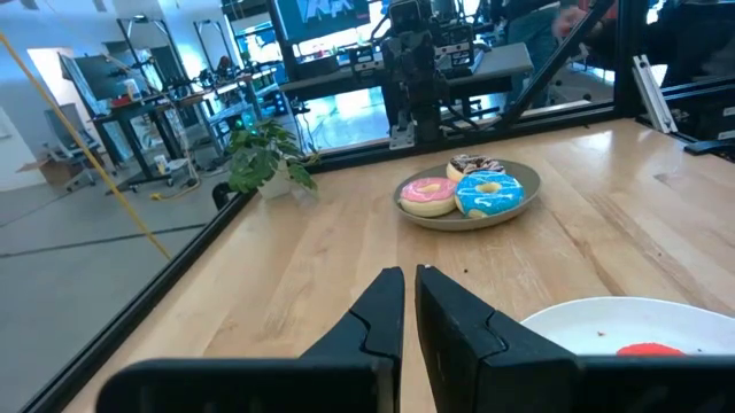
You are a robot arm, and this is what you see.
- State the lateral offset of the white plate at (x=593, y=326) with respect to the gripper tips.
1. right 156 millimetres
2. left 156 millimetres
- 1. right 156 millimetres
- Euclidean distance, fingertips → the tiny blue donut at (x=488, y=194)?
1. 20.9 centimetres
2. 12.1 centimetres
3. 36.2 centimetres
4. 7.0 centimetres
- 3. 36.2 centimetres
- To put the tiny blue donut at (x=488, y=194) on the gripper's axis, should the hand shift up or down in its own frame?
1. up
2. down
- 2. down
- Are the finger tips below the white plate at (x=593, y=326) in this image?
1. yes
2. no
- 2. no
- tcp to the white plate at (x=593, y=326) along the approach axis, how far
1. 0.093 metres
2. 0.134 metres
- 2. 0.134 metres
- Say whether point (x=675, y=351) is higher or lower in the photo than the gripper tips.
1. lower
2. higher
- 1. lower
